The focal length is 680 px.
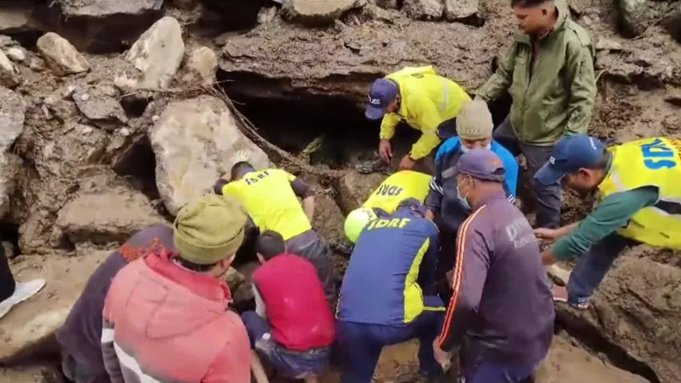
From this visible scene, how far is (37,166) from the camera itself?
4.96 meters

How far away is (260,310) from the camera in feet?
12.4

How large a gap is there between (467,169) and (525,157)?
1.43m

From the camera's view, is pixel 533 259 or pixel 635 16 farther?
pixel 635 16

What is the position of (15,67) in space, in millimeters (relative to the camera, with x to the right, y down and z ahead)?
(-2494, -957, 5223)

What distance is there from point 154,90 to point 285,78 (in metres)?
1.00

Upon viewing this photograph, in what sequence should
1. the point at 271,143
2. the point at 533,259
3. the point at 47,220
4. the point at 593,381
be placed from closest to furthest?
the point at 533,259
the point at 593,381
the point at 47,220
the point at 271,143

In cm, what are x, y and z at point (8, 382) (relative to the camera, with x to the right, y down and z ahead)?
(-183, 106, 375)

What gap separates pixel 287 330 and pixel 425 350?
0.84m

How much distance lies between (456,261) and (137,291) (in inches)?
56.4

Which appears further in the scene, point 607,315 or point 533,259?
point 607,315

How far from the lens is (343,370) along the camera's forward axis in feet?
12.4

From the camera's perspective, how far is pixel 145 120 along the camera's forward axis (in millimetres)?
5125

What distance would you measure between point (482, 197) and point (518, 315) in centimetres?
58

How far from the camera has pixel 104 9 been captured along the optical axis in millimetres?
5500

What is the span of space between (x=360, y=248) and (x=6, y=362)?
210 centimetres

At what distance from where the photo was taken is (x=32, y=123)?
501 cm

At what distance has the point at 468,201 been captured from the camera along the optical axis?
131 inches

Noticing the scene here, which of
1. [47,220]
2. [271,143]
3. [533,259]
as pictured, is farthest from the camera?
[271,143]

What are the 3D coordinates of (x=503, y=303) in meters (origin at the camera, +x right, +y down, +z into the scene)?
(0.77, 0.53, 3.20)

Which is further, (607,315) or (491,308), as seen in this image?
(607,315)

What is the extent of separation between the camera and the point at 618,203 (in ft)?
10.7

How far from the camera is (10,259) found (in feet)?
15.1
